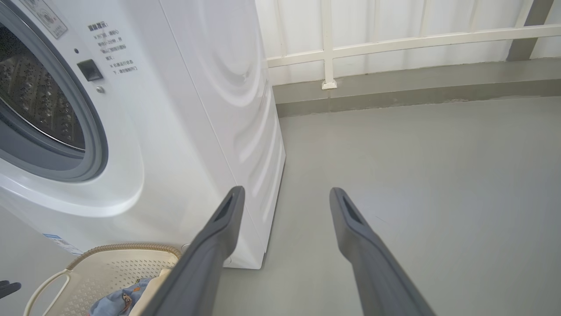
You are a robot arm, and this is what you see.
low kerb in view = yes
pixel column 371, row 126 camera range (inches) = 34.2
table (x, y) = no table in this image
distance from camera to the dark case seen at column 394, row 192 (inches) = can't see any dark case
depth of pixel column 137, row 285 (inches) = 17.8
